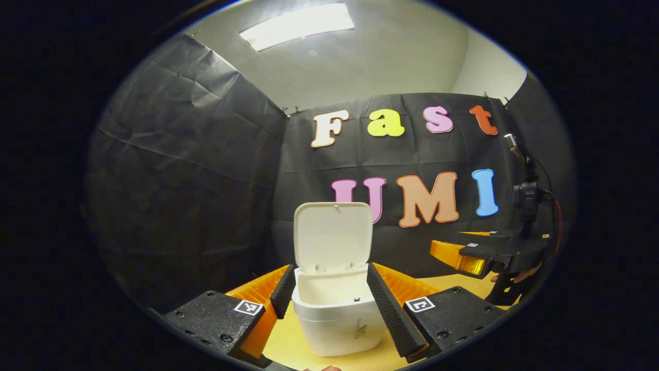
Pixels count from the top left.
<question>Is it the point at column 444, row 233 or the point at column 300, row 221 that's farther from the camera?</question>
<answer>point at column 444, row 233</answer>
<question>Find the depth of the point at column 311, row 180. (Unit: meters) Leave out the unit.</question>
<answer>1.025</answer>
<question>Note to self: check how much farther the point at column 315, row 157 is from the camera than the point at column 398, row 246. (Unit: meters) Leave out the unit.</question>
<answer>0.283</answer>
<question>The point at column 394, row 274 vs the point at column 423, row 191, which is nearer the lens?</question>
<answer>point at column 394, row 274</answer>
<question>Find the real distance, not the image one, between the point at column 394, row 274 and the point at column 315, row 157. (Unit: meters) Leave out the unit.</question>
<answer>0.999</answer>
